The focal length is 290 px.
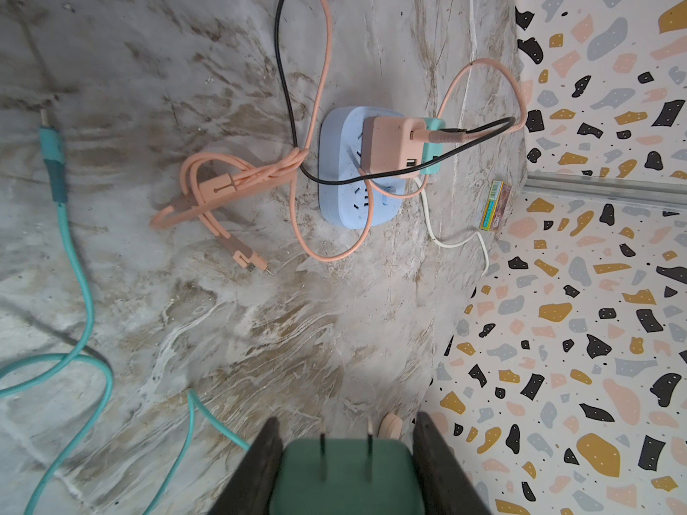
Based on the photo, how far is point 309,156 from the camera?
9.78 inches

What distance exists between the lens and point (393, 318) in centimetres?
43.0

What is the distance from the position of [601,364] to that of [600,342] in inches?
1.55

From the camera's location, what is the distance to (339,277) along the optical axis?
1.044ft

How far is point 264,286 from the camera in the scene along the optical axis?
252 millimetres

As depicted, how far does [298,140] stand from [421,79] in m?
0.177

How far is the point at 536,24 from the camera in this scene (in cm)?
47.2

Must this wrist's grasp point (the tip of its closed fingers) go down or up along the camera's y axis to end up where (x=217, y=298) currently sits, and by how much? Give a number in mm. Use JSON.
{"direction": "up", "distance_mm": 23}

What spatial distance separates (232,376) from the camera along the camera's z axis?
25.3 centimetres

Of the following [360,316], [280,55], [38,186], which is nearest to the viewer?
[38,186]

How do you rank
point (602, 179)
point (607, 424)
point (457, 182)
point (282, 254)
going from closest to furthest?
point (282, 254)
point (457, 182)
point (607, 424)
point (602, 179)

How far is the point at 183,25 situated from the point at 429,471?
226mm

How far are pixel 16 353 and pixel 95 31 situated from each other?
0.528 feet

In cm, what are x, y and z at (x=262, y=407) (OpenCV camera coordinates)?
(-8.3, 14.4, 29.0)

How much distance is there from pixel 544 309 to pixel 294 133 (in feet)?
2.189

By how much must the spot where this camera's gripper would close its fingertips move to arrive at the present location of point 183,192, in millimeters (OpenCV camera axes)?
(-103, -93, 94)

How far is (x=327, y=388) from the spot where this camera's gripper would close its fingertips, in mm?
287

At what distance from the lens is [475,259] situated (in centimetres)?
60.7

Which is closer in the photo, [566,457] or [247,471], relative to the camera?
[247,471]

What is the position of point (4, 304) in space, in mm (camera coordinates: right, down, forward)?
(-172, 22, 144)

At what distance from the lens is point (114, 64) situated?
150mm

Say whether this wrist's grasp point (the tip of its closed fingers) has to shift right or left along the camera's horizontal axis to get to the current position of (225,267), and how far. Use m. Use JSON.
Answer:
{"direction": "left", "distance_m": 0.090}

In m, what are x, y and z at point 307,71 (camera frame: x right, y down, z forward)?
(-0.028, -0.134, 0.226)

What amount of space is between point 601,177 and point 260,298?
0.780 m

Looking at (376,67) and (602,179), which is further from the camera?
(602,179)

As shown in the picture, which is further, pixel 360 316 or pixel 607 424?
pixel 607 424

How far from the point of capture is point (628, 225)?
0.622m
